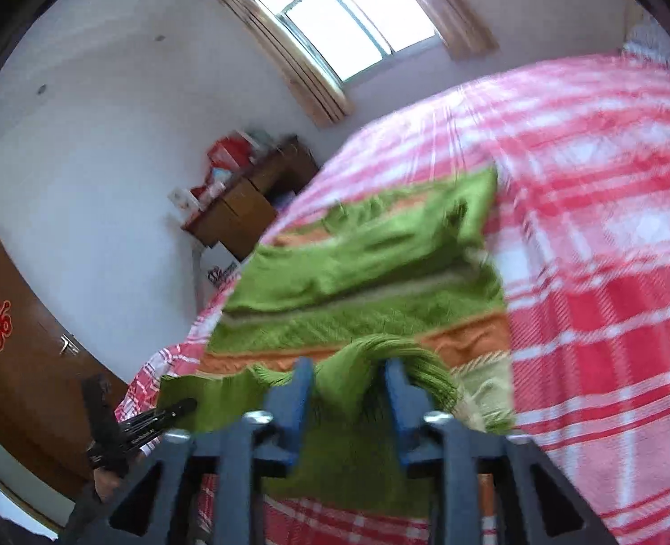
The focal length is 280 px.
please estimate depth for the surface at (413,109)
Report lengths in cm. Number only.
103.9
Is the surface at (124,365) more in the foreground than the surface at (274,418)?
No
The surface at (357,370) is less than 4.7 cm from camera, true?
No
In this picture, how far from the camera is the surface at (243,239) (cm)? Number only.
179.1
